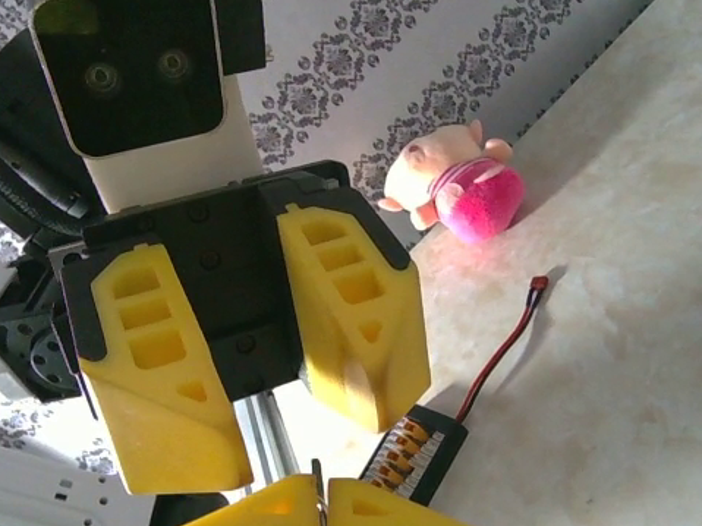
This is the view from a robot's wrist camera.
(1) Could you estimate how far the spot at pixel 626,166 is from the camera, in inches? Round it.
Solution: 21
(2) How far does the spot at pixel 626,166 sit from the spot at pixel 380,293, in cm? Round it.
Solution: 49
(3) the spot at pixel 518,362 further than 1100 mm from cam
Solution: No
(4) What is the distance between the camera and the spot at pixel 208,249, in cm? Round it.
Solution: 17
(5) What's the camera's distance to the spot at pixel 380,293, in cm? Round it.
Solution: 14
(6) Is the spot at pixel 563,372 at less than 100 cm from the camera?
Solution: Yes
